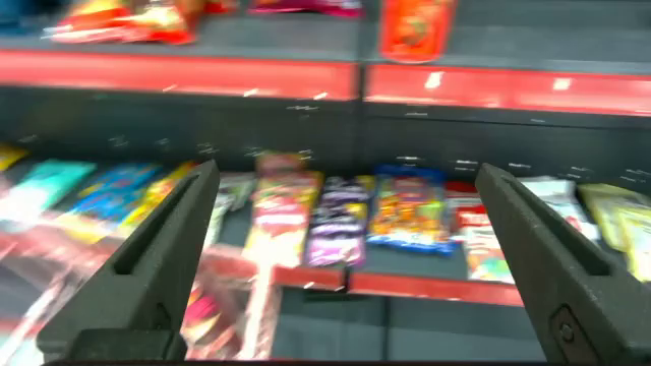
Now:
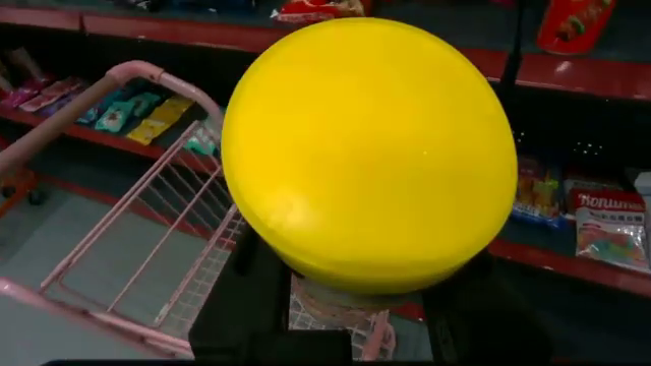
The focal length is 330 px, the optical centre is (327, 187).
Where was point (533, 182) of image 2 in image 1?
[416, 207]
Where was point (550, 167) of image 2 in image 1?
[433, 187]
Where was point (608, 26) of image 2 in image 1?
[451, 34]
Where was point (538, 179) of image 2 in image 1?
[422, 202]
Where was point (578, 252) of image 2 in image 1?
[471, 275]
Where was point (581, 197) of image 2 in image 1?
[462, 216]
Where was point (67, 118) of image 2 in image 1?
out of view
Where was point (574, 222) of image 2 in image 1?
[460, 243]
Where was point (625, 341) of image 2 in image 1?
[525, 346]
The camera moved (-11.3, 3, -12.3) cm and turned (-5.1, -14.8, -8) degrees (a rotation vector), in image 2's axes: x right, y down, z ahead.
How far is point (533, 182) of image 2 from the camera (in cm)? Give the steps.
Match in image 1: (416, 207)
Lens distortion: small
Without the rotation = (416, 207) rotated by (5.1, 14.8, 8) degrees = (514, 198)
Shift in x = 514 - 533 = -19 px
Pixels from centre = 514 - 327 = 187 px
Depth = (focal length × move right - pixels from centre × move ahead) / shift = (330 × (-11.3) - 187 × (-12.3)) / (-19) = (-3729 - (-2300.1)) / (-19) = -1428.9 / (-19) = 75.2 cm
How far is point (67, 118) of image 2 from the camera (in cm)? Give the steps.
Match in image 1: out of view, so can't triangulate
Depth by eye ≈ 51.4 cm
